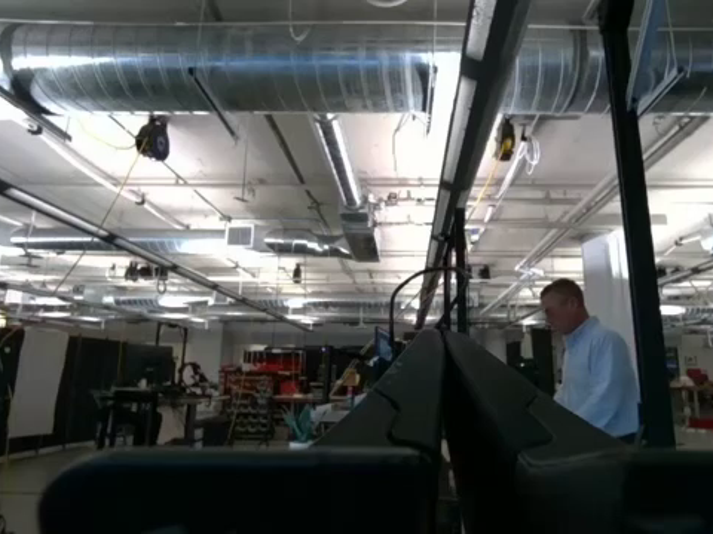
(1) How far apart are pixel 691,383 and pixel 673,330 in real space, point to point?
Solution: 63 centimeters
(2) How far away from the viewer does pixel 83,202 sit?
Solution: 492 centimeters
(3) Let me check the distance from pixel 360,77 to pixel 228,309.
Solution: 412 centimeters
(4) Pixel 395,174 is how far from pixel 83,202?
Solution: 306 centimeters
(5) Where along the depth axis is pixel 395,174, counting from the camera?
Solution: 415 centimeters
